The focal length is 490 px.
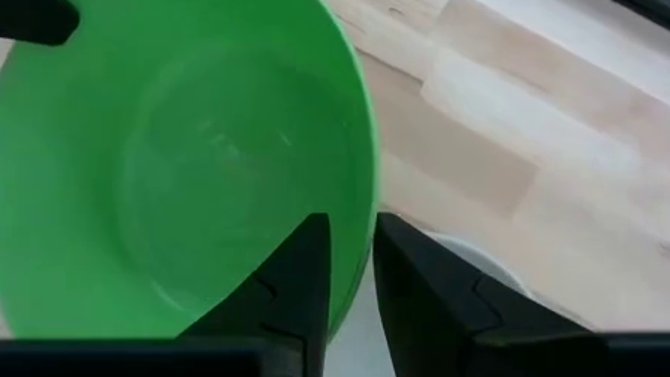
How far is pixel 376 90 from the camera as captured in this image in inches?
13.42

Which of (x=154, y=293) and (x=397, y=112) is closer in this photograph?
(x=154, y=293)

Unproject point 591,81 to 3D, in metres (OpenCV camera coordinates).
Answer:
(0.182, -0.076, 0.348)

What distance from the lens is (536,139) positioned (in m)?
0.341

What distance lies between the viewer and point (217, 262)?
155mm

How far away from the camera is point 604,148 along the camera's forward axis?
0.343 metres

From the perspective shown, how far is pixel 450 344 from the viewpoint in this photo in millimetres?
65

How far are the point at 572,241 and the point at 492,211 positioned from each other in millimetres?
56

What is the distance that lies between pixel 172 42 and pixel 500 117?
25.3 centimetres

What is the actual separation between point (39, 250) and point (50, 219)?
0.010m

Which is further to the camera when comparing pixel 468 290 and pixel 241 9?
pixel 241 9

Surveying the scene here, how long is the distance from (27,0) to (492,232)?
0.959 ft

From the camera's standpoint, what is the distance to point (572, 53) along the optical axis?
1.150 ft

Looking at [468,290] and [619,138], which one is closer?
[468,290]

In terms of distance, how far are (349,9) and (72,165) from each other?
9.80 inches

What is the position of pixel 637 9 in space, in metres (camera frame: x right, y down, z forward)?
(0.221, -0.131, 0.354)

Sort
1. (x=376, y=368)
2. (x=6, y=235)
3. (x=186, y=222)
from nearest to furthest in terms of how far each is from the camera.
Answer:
(x=6, y=235), (x=186, y=222), (x=376, y=368)

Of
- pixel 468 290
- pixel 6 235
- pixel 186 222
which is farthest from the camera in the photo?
pixel 186 222

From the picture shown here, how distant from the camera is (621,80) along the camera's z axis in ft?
1.146

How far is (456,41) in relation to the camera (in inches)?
13.69

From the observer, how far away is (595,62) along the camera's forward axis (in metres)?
0.350

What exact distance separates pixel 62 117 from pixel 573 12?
1.144 feet

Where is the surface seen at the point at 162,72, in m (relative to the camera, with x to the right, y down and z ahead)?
(-0.058, -0.039, 0.158)
